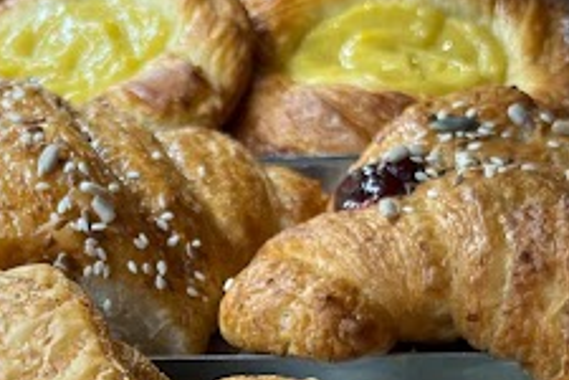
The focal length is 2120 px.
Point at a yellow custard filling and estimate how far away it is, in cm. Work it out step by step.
Position in the image: (398, 49)
Edge pixels: (294, 49), (504, 51)
Size in the image = sqrt((504 - 294)**2 + (51 - 49)**2) = 210 px
Actual size ~ 6.6 cm
Depth = focal length * actual size / size in the image = 2120 * 6.6 / 210 = 66.6 cm
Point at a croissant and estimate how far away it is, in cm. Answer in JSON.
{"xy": [499, 247], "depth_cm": 53.0}
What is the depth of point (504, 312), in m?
0.530
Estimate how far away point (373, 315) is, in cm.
53.8
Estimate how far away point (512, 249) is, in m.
0.529
